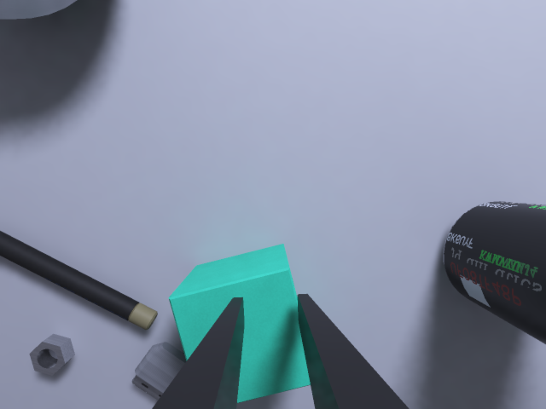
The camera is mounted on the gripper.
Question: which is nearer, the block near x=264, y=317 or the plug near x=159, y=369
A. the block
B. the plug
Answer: A.

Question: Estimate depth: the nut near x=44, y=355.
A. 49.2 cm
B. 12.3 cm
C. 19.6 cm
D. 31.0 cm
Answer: C.

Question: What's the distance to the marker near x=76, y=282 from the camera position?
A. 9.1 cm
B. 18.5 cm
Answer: B.

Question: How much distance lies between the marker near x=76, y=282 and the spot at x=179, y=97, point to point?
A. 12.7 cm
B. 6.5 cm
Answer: A.

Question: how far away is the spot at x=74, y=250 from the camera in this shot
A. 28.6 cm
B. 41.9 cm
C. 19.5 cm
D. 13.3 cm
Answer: C.

